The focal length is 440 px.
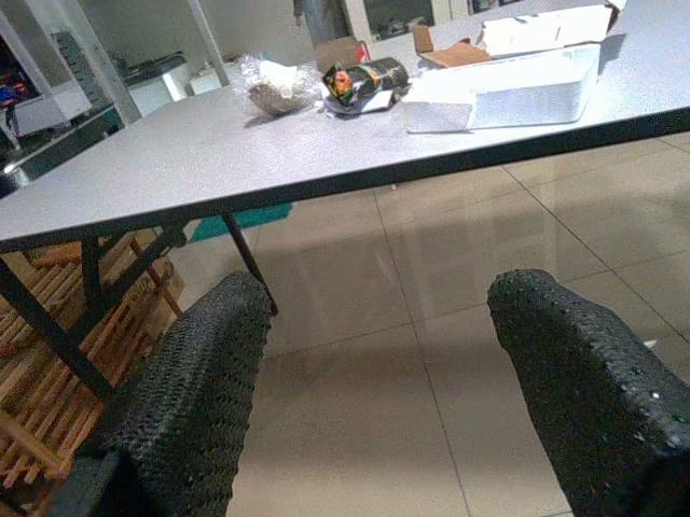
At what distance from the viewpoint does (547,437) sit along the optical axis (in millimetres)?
80

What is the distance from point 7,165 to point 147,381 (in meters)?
1.402

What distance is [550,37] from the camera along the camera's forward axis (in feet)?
1.432

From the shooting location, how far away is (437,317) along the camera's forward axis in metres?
1.170

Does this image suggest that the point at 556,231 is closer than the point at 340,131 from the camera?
No

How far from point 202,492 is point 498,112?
0.339 m

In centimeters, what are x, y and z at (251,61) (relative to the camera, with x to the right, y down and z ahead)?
(-12.2, -24.6, 55.0)

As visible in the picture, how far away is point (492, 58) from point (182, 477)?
517 mm

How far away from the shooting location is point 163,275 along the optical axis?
5.094ft

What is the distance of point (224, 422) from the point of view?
7.1 centimetres

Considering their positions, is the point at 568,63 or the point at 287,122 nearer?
the point at 568,63

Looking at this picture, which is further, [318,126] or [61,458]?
[61,458]

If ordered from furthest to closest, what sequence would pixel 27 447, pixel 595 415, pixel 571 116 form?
1. pixel 27 447
2. pixel 571 116
3. pixel 595 415

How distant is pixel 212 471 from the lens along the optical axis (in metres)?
0.067

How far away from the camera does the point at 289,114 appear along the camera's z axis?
1.797ft

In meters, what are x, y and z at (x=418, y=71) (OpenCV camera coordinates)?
(0.082, -0.217, 0.510)

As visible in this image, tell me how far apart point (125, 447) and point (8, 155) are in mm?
1459

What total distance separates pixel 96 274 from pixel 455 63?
695mm

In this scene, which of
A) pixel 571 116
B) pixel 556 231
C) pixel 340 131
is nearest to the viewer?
pixel 571 116

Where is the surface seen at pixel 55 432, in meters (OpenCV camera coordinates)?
(-0.538, 0.322, 0.800)

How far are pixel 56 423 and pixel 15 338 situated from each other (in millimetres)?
176

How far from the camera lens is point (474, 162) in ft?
1.057

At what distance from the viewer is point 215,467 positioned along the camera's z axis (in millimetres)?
68
